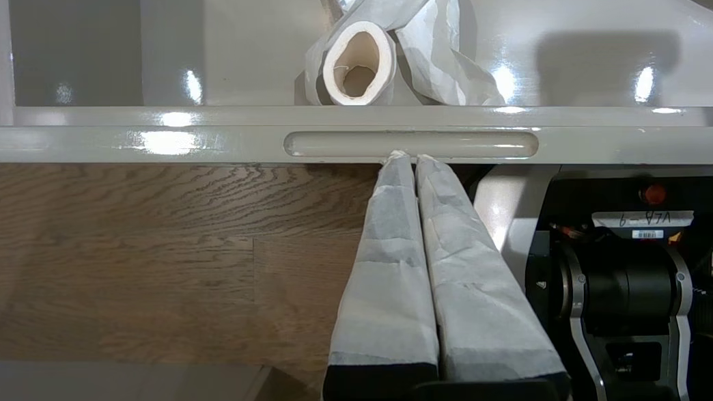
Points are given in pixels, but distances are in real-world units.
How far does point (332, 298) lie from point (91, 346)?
0.489 meters

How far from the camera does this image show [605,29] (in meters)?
0.403

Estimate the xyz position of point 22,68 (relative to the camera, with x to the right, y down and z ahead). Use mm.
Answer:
(-227, -90, 304)

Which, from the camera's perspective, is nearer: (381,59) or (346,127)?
(346,127)

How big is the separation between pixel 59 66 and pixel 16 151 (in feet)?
0.467

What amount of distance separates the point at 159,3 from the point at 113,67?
8.3 centimetres

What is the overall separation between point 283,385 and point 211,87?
641 mm

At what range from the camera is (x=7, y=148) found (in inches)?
8.78

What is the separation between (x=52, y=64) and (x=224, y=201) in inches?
20.74

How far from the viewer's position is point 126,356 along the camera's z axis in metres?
0.879

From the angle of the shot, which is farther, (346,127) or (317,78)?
(317,78)

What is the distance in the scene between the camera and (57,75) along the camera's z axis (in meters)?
0.332

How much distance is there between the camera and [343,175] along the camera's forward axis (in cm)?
81.6

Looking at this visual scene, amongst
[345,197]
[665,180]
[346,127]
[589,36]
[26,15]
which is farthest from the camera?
[345,197]

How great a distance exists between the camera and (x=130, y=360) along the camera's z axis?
2.885 feet

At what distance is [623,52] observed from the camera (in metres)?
0.404

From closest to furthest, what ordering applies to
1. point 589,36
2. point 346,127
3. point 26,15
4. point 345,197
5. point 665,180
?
point 346,127 → point 26,15 → point 589,36 → point 665,180 → point 345,197

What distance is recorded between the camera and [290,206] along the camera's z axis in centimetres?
83.7

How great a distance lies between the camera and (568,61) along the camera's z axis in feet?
1.343

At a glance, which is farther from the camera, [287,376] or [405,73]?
[287,376]

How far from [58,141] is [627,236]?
619mm

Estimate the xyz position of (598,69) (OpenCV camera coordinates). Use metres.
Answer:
(0.231, -0.125, 0.408)

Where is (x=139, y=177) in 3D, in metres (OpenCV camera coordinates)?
(-0.408, -0.043, 0.844)
